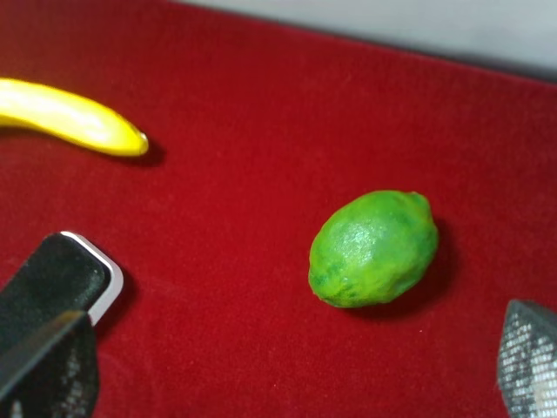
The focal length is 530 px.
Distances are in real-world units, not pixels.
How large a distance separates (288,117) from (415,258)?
0.489 feet

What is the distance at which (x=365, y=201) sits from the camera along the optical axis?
322 mm

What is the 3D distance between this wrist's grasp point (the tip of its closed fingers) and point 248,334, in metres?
0.24

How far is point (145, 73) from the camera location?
1.366 ft

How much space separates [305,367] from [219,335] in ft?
0.20

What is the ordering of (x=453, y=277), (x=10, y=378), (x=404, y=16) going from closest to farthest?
(x=10, y=378), (x=453, y=277), (x=404, y=16)

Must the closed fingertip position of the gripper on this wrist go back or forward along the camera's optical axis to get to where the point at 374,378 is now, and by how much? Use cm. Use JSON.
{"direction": "forward", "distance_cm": 22.3}

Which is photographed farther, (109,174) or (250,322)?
(109,174)

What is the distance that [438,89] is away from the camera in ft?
1.28

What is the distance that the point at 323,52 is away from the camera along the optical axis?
407 mm

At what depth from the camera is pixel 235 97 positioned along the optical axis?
0.40 meters

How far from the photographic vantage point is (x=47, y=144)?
408mm

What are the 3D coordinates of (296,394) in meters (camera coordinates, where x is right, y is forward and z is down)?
(0.010, 0.345, 0.120)

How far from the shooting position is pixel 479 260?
1.167 ft

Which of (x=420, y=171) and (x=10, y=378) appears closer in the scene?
(x=10, y=378)

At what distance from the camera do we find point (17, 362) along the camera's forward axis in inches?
3.35

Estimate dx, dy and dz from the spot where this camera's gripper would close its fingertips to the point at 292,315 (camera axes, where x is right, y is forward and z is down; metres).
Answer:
(0.006, 0.238, 0.042)

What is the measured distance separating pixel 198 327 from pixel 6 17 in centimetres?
30.6

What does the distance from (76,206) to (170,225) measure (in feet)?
0.24

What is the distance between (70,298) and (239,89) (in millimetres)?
192

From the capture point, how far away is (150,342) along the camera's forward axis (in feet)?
1.19

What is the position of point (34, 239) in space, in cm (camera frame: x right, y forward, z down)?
(-17.9, 38.9, 2.2)

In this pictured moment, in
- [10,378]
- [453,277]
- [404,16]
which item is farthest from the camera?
[404,16]

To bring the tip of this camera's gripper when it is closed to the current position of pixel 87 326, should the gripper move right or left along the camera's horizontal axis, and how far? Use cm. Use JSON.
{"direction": "left", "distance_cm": 4.2}

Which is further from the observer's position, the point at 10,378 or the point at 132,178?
the point at 132,178

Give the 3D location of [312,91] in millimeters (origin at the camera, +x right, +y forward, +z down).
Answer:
(24, 399, -89)

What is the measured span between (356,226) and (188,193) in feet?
0.45
